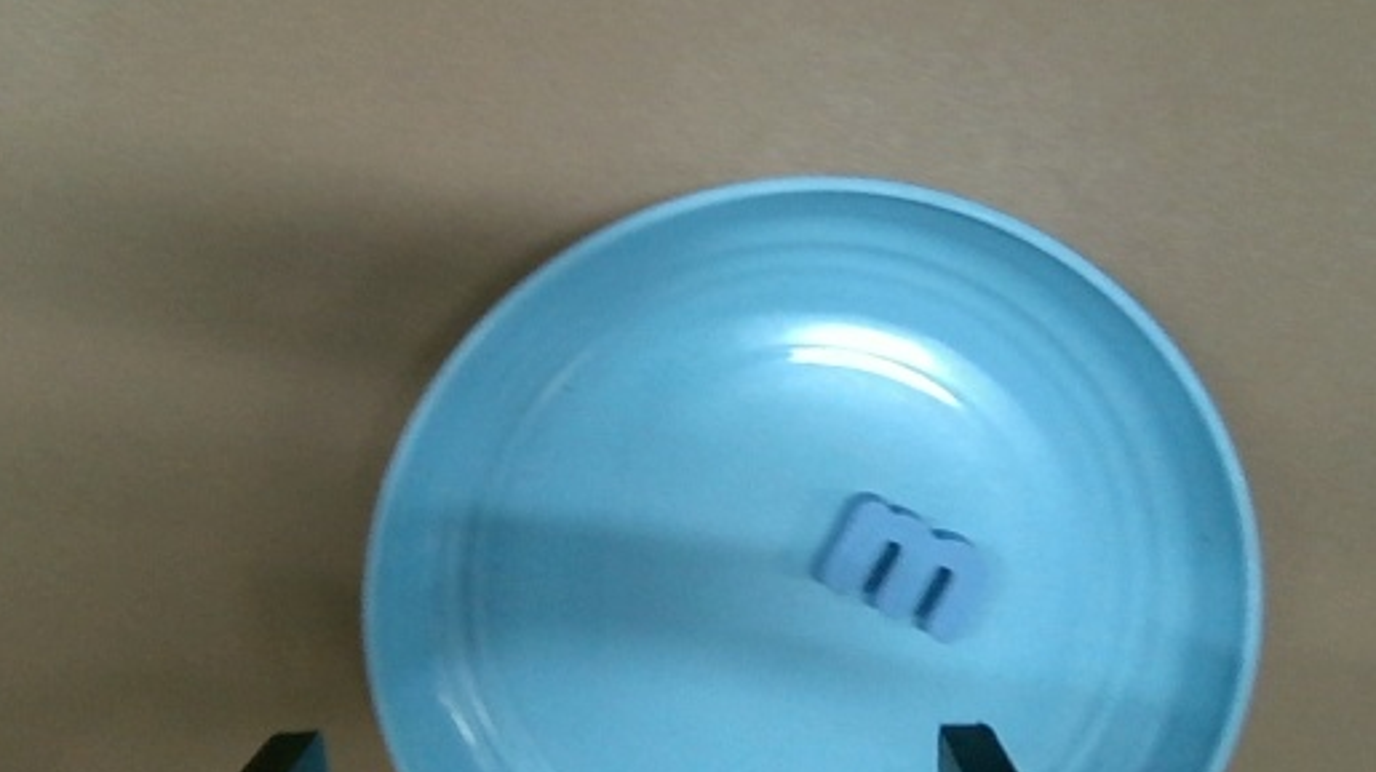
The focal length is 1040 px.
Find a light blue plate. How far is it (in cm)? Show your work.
Position in the image: (538, 522)
Endpoints: (364, 590), (1259, 590)
Span in pixels = 1259 - 364 = 895 px
Actual span: about 19.4 cm
Depth = focal length * actual span / span in pixels = 1040 * 19.4 / 895 = 22.5 cm
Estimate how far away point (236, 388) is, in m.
0.240
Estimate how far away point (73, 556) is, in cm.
24.5
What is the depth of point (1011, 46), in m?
0.232
